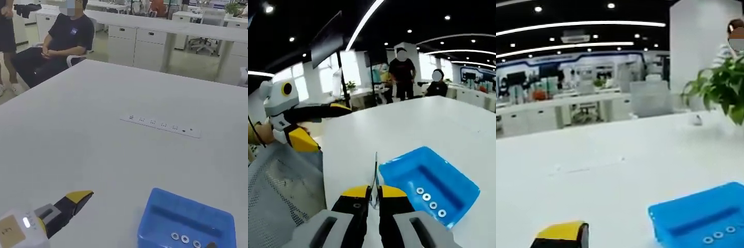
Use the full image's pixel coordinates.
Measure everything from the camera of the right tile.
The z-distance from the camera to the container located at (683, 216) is 11.6 inches.
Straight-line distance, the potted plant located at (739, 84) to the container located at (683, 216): 19.8 inches.
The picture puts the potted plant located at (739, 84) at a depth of 23.4 inches.
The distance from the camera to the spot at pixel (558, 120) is 111.3 inches.
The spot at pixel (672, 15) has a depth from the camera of 139.4 inches.
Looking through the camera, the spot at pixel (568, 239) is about 3.6 inches away.
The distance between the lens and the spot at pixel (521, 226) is 13.4 inches.
